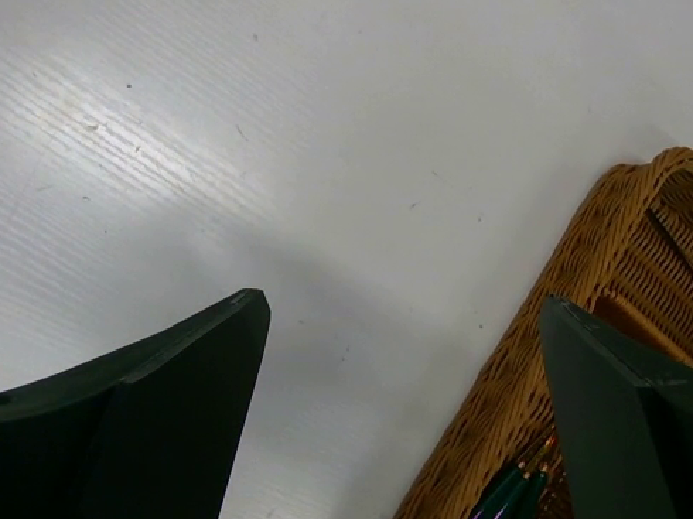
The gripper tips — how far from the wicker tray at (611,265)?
The fingertips are 246 millimetres from the wicker tray at (611,265).
